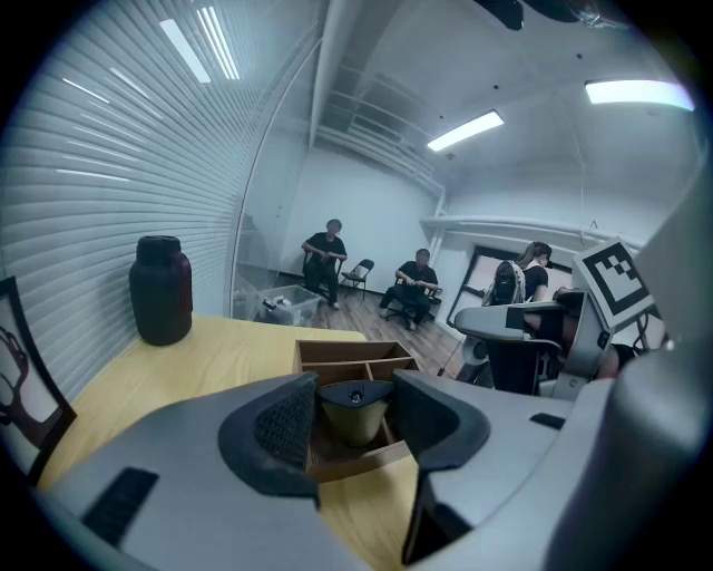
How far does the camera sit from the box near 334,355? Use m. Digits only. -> 0.270
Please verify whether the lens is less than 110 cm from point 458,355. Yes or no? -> no
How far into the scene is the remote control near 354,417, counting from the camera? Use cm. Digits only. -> 8.8
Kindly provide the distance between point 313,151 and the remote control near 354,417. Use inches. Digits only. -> 134.1
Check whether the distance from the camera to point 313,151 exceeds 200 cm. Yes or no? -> yes
